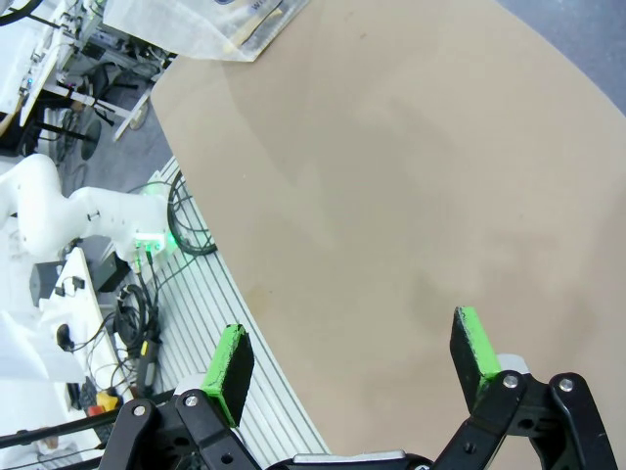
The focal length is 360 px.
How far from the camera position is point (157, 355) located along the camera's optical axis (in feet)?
2.20

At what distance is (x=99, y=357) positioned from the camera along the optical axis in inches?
28.03

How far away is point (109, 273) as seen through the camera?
0.77m

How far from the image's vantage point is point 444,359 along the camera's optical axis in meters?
0.31

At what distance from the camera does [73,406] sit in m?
0.76

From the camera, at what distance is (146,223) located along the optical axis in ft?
2.35

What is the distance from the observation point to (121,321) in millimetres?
713

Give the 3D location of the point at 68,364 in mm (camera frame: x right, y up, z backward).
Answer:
(-565, -282, -680)

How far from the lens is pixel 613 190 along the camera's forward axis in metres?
0.24

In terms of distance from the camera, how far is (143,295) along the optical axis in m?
0.70
